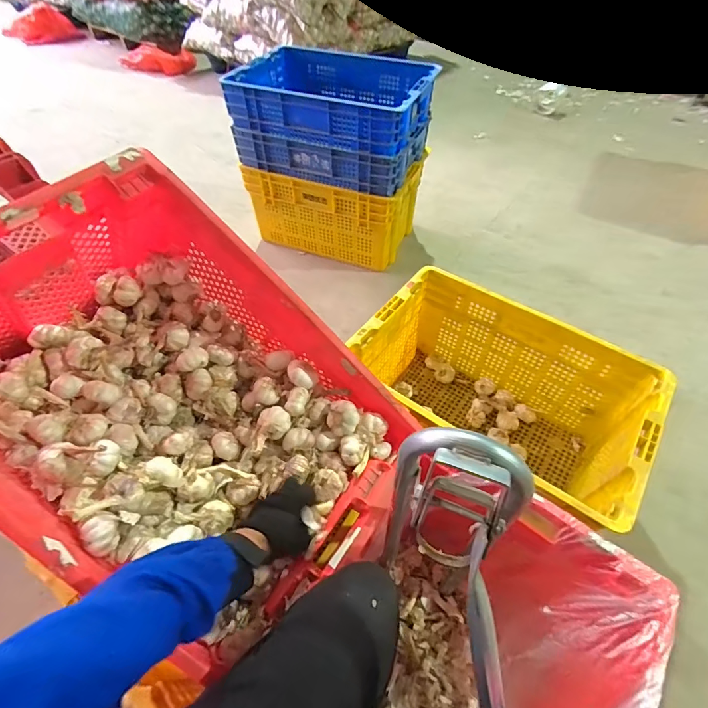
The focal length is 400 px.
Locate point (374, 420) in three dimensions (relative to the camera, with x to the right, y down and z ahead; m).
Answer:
(0.032, 0.105, 0.635)

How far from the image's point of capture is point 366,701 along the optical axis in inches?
16.26

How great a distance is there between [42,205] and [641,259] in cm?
144.1

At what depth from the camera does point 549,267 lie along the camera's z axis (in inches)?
48.95

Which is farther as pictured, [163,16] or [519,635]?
[163,16]

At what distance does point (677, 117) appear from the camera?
1.449m

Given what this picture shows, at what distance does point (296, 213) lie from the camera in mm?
1235

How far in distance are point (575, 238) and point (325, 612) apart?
131.1cm

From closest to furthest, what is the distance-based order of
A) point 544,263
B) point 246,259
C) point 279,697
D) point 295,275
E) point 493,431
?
point 279,697 → point 246,259 → point 493,431 → point 544,263 → point 295,275

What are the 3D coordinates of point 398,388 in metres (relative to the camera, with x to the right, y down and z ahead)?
(0.116, 0.089, 1.034)

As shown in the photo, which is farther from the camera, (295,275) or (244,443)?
(295,275)

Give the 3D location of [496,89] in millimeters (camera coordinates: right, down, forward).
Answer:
(605, -1124, 1695)

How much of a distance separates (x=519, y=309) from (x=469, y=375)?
0.827 ft

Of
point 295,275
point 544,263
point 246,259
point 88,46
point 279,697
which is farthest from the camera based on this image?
point 88,46

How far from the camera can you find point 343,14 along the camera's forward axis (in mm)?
1447

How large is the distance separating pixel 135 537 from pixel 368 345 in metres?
0.525

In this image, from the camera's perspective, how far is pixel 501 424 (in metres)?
0.975

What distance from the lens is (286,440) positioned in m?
0.618

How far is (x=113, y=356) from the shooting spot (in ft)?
2.025

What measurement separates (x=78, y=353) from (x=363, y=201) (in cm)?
79.5

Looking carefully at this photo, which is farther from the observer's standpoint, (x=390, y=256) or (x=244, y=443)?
(x=390, y=256)

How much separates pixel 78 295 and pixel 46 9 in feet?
6.935

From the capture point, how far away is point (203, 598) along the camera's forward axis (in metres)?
0.371
